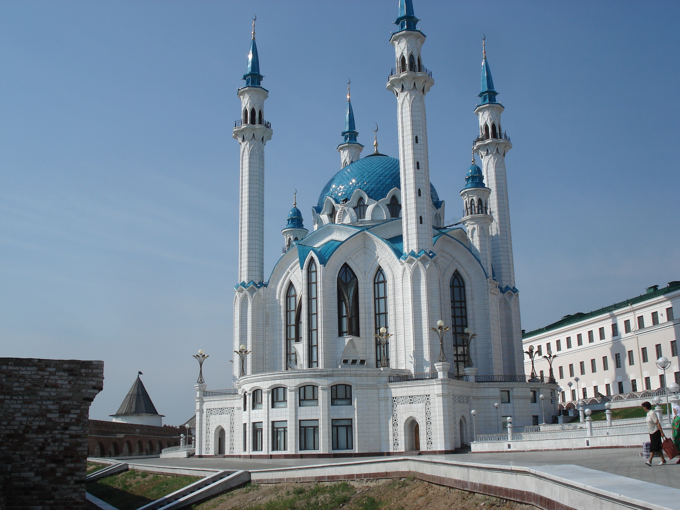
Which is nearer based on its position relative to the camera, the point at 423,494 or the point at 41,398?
the point at 41,398

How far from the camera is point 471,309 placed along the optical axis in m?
45.8

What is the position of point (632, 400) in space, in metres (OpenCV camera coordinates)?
(18.27, 9.06, 43.50)

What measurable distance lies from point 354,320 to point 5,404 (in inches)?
1172

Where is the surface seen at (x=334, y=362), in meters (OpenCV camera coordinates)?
(-0.37, 6.68, 43.22)

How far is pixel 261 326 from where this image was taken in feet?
154

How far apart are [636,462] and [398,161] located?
130 feet

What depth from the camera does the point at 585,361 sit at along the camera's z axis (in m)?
59.2

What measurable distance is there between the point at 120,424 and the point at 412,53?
117 ft

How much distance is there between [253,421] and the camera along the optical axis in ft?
129

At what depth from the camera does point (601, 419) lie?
138 ft

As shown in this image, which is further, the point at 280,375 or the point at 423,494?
the point at 280,375

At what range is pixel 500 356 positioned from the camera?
4581 cm

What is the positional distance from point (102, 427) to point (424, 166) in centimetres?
3080

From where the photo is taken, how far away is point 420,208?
43094 millimetres

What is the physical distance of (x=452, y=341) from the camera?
44.9m

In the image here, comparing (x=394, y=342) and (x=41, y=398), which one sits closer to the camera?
(x=41, y=398)

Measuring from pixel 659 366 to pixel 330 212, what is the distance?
3129 cm

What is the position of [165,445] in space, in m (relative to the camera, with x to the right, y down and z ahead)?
(-15.55, 16.97, 62.16)

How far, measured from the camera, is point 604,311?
57531mm

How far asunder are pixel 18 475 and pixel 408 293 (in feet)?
94.2

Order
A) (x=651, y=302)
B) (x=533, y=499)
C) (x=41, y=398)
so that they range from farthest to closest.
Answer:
(x=651, y=302) → (x=41, y=398) → (x=533, y=499)

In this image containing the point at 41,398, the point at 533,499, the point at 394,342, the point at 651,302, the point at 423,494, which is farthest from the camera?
the point at 651,302
